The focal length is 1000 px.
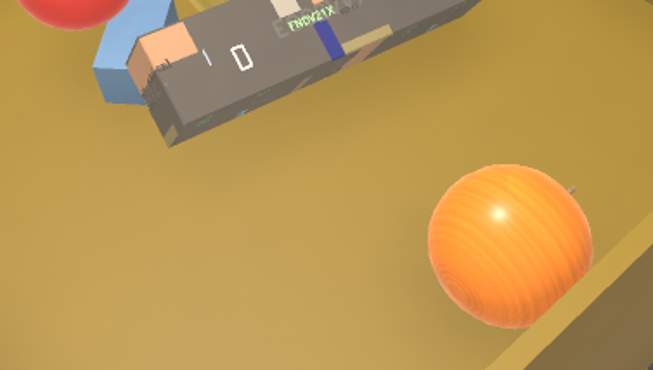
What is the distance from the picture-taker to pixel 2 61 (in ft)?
1.802

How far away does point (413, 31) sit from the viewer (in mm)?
513

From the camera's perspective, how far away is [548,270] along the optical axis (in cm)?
39.6

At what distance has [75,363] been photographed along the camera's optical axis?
1.469ft

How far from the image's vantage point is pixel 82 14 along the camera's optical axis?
48.9 cm

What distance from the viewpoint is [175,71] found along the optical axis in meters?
0.446

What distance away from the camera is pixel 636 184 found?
48.2 centimetres

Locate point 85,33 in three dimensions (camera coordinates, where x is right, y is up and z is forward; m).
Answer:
(-0.135, 0.085, 0.557)

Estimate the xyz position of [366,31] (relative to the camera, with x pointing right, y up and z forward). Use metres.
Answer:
(0.019, 0.075, 0.483)

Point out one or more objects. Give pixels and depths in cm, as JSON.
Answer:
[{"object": "box", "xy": [303, 28], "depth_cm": 47.2}]

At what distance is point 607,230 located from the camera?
0.469 meters
